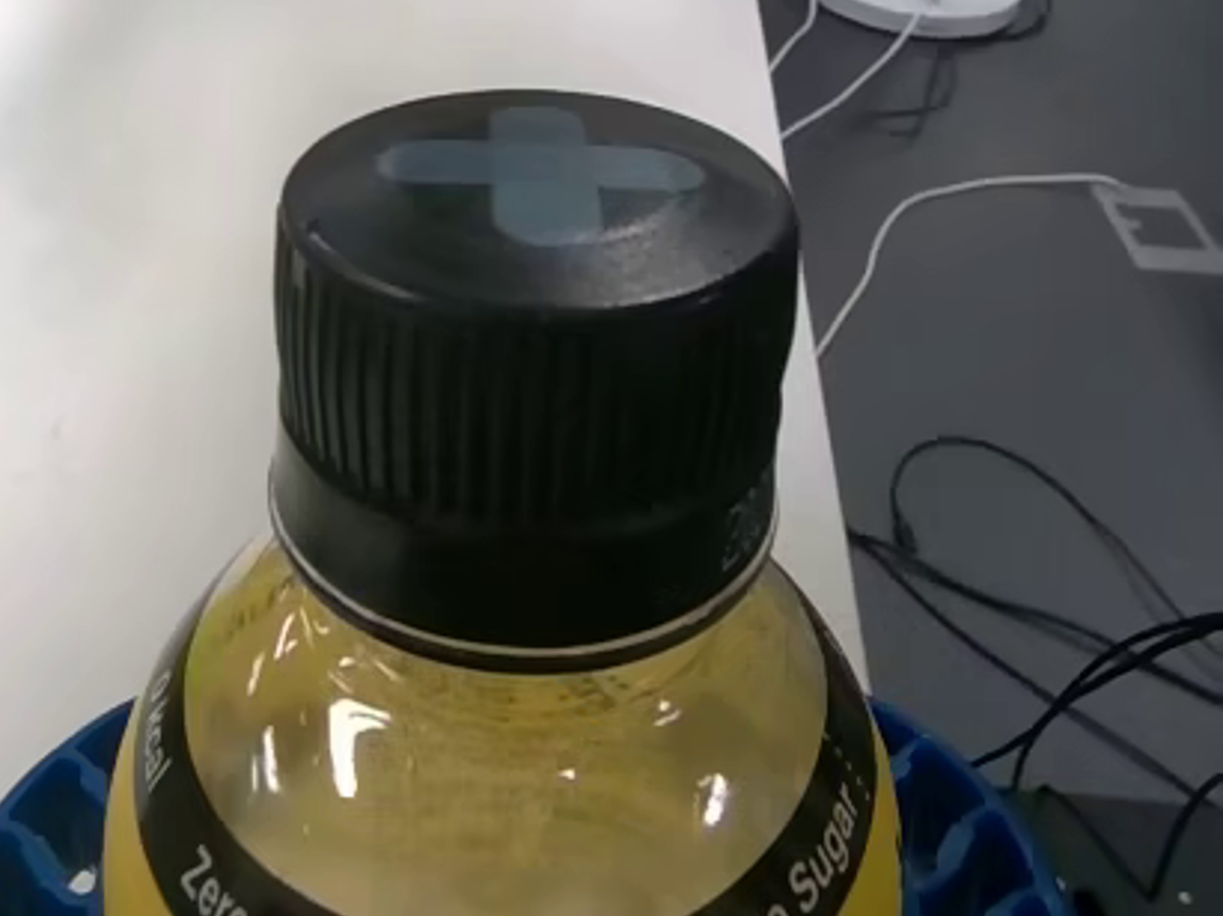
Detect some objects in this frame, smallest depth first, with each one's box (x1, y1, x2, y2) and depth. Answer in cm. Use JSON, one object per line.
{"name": "black cable", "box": [1033, 773, 1223, 904], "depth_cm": 76.5}
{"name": "black cable", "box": [860, 535, 1223, 708], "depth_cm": 121.0}
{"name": "black cable", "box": [848, 529, 1190, 800], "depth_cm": 129.0}
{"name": "black cable", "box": [887, 434, 1187, 622], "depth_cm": 130.2}

